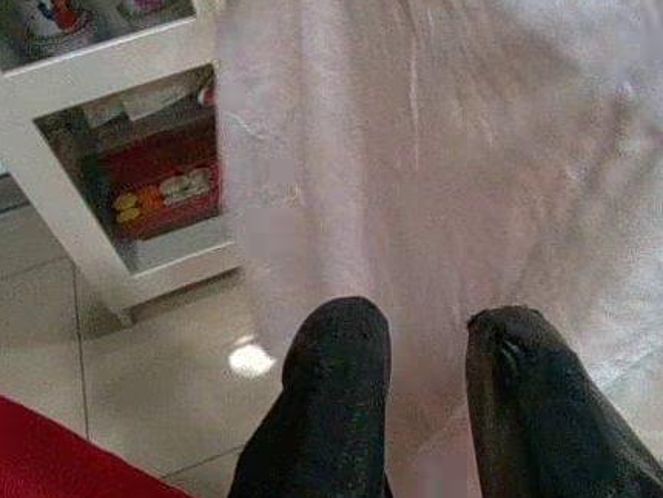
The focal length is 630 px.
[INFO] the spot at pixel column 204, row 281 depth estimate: 1070mm.
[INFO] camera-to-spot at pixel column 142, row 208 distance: 1049mm.
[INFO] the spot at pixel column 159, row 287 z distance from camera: 995mm.
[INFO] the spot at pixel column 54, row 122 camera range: 835mm.
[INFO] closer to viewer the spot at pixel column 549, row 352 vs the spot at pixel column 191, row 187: The spot at pixel column 549, row 352.
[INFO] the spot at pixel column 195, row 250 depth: 1008mm.
